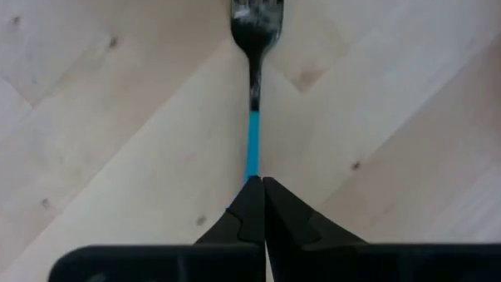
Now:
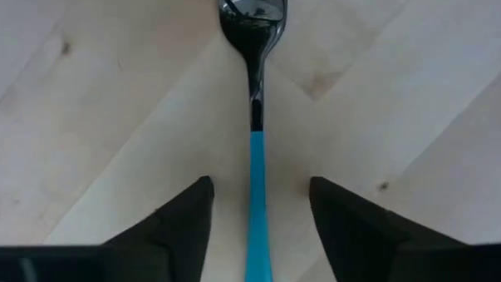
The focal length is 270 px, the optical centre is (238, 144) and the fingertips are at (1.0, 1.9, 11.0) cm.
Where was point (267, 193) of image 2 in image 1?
[261, 168]
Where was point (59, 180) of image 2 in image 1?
[94, 146]
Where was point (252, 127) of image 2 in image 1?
[251, 110]
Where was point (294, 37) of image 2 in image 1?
[288, 41]
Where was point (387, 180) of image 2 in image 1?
[359, 160]
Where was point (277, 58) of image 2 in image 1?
[274, 59]
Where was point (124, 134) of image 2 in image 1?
[148, 113]
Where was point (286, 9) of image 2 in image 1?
[282, 19]
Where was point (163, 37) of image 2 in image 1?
[185, 38]
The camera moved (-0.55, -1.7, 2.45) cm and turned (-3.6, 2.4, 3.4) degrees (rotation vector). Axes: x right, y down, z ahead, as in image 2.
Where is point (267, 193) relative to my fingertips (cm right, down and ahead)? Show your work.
Match in image 1: (261, 168)
Lens distortion: small
Without the rotation = (261, 168) rotated by (3.6, -2.4, -3.4) degrees = (250, 150)
Parallax in y = 150 − 193 = -43 px
Pixels from centre = 150 − 144 = 6 px
Depth = (focal length × move down − pixels from centre × move ahead) ÷ parallax = (270 × (-1.7) − 6 × 2.45) ÷ (-43) = (-459 − 14.7) ÷ (-43) = -473.7 ÷ (-43) = 11.0 cm
Right of the camera = (x − centre x) × depth ÷ focal length = (267 − 238) × 11.0 ÷ 270 = 1.2 cm
Down from the camera = (y − centre y) × depth ÷ focal length = (193 − 144) × 11.0 ÷ 270 = 2.0 cm
From the fingertips = (right, down, depth) − fingertips = (1.2, 2.0, 11.0) − (1.0, 1.9, 11.0) = (0.2, 0.1, 0.0) cm
If I closed now, would that point be between the fingertips? yes
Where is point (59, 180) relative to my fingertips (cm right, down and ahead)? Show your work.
Match in image 1: (94, 146)
Lens distortion: small
Without the rotation = (94, 146) rotated by (3.6, -2.4, -3.4) degrees = (79, 138)
Parallax in y = 138 − 180 = -42 px
Pixels from centre = 138 − 144 = -6 px
Depth = (focal length × move down − pixels from centre × move ahead) ÷ parallax = (270 × (-1.7) − (-6) × 2.45) ÷ (-42) = (-459 − (-14.7)) ÷ (-42) = -444.3 ÷ (-42) = 10.6 cm
Right of the camera = (x − centre x) × depth ÷ focal length = (59 − 238) × 10.6 ÷ 270 = -7.0 cm
Down from the camera = (y − centre y) × depth ÷ focal length = (180 − 144) × 10.6 ÷ 270 = 1.4 cm
From the fingertips = (right, down, depth) − fingertips = (-7.0, 1.4, 10.6) − (1.0, 1.9, 11.0) = (-8.0, -0.5, -0.4) cm
If I closed now, would that point be between the fingertips? no
